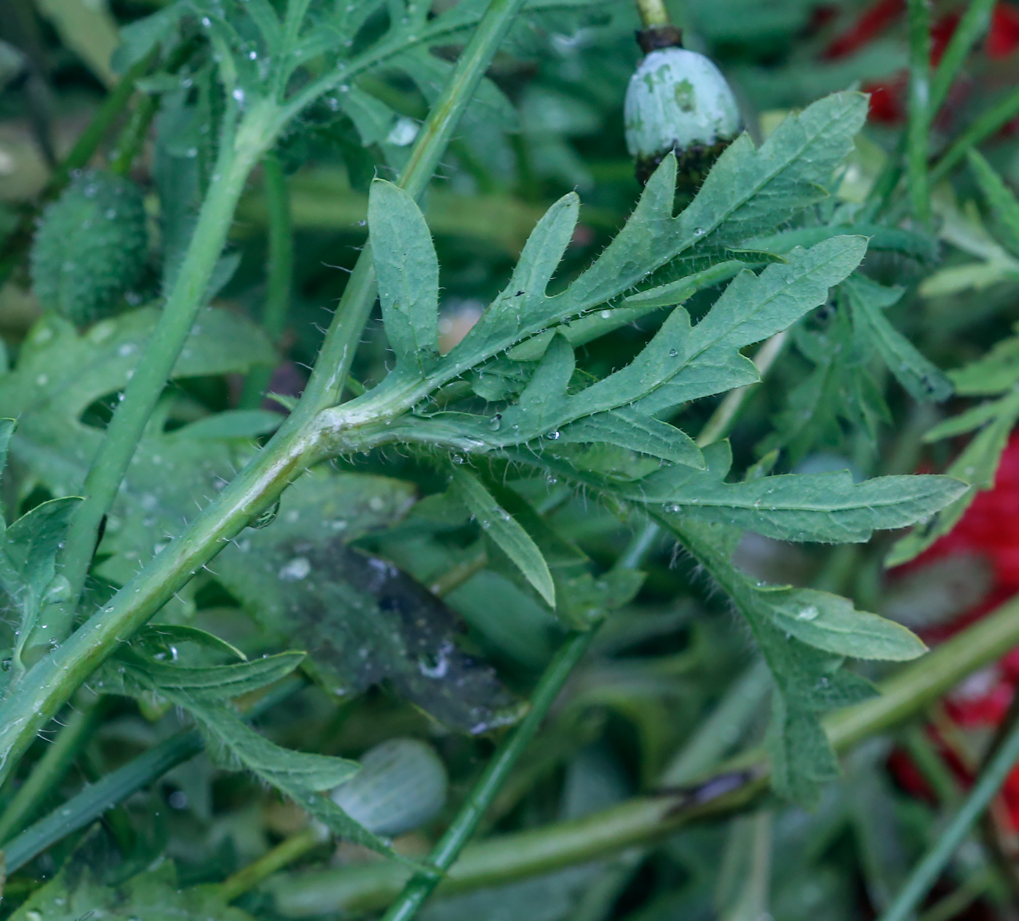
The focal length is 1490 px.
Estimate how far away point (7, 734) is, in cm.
12.4
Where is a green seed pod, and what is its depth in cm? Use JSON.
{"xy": [89, 247], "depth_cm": 18.0}
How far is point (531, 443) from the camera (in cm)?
13.5
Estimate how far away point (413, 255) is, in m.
0.129
